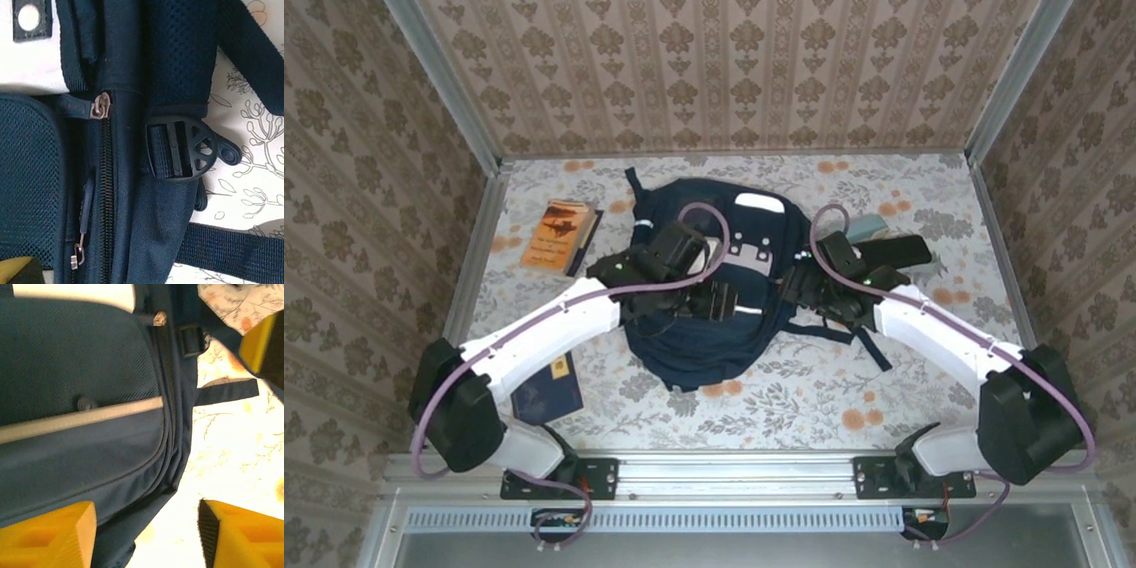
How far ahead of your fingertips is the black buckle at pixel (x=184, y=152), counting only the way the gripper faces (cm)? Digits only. 7.1
